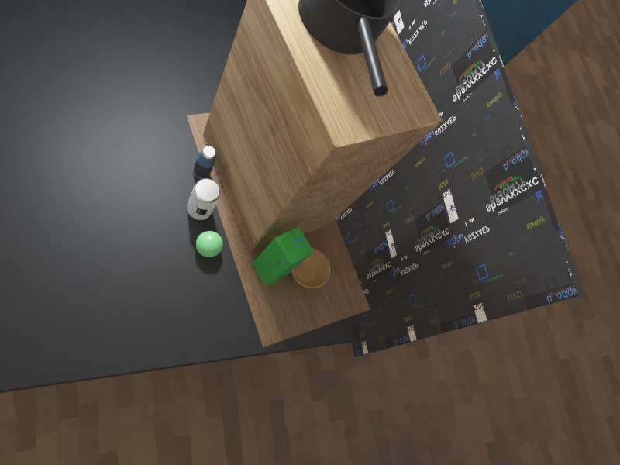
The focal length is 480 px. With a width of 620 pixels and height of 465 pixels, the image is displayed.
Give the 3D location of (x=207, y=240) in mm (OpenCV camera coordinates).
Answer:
(-254, 20, 1192)

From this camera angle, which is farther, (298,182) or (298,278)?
(298,278)

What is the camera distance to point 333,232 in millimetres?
1411

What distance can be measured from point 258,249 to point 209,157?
274mm

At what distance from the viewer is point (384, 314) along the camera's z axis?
177.8 cm

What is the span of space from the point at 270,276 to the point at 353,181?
0.334m

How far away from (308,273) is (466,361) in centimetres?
122.2

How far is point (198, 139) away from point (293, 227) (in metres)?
0.383

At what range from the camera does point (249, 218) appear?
1237 mm

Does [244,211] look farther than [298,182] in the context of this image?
Yes

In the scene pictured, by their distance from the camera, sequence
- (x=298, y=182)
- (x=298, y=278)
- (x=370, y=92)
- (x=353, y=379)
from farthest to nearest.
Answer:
(x=353, y=379), (x=298, y=278), (x=298, y=182), (x=370, y=92)

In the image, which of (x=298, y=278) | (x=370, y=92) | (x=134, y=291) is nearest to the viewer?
(x=370, y=92)

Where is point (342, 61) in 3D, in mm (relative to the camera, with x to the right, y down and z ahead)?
(61, -315, 890)

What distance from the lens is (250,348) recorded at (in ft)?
3.951

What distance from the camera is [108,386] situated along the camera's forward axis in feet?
5.361

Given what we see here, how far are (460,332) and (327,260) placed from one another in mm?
1188

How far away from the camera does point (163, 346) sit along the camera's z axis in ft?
3.710

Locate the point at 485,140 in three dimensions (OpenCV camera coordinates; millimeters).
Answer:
(467, -245, 1284)

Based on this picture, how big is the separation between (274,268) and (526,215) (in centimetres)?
62.6

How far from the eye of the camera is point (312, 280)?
4.354ft

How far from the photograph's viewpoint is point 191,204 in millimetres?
1219

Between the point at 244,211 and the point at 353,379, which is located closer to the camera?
the point at 244,211

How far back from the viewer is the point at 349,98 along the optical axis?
2.836 ft
